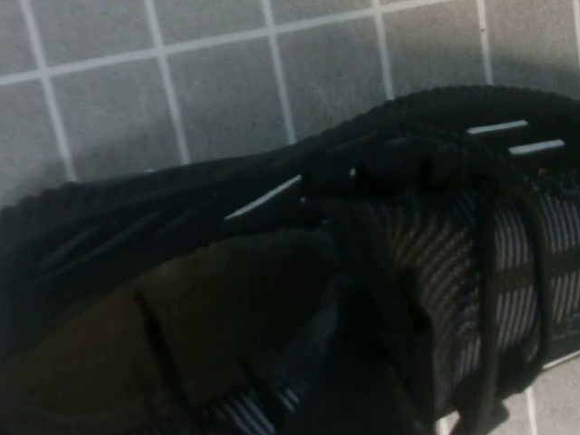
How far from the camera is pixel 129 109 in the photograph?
7.44 inches

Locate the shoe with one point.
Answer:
(271, 226)

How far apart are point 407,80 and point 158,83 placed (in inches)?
3.55

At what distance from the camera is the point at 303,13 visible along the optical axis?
196 millimetres

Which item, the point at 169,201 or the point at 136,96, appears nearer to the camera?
the point at 169,201

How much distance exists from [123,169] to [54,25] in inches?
2.02

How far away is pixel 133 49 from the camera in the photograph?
0.612 feet

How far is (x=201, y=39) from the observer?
190 millimetres

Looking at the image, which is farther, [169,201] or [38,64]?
[38,64]

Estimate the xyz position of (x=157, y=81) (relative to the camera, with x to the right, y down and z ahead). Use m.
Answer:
(-0.045, -0.047, 0.189)

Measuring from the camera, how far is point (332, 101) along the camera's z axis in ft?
0.661

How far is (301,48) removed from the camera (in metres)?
0.197

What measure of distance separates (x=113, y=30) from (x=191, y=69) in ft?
0.092

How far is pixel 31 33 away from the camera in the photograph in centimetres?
18.0

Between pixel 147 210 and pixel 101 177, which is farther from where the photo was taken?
pixel 101 177

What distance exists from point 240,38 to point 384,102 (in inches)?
2.23

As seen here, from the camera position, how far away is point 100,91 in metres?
0.186

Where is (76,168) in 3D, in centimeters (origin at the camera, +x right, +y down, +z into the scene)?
(-7.3, -1.7, 18.8)
